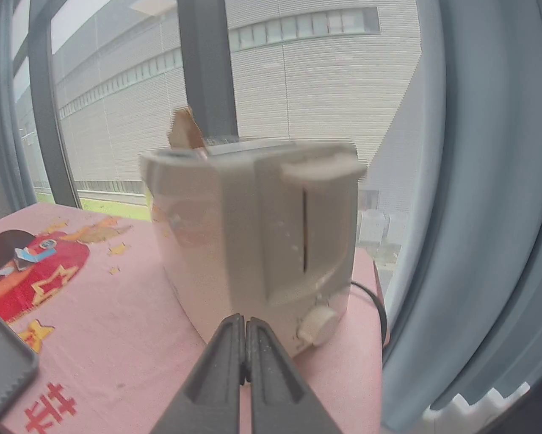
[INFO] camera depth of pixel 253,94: 0.582 m
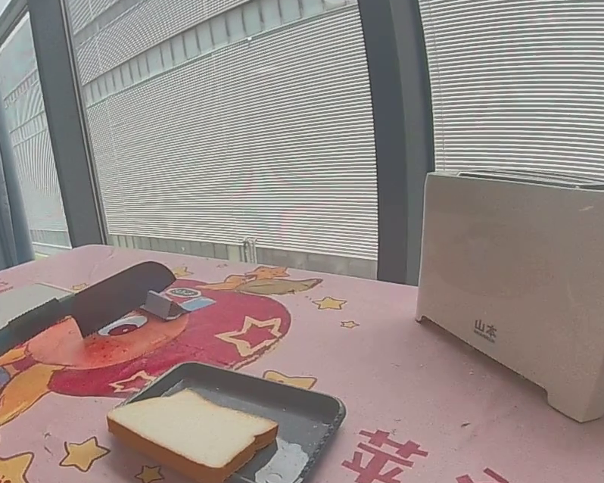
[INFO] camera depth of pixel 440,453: 0.248 m
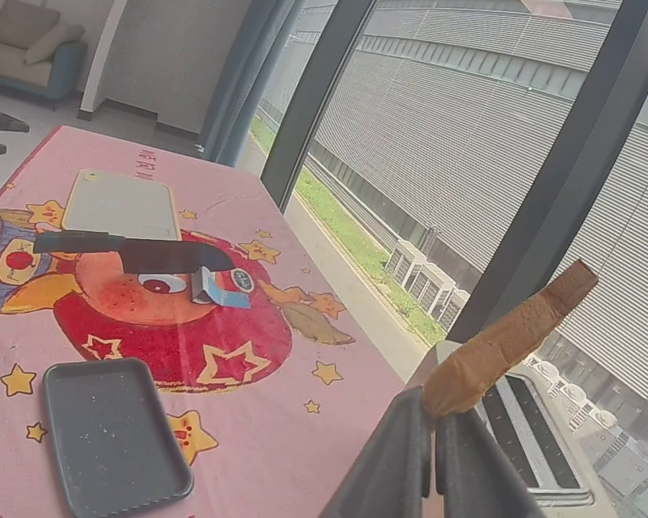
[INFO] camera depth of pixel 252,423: 0.363 m
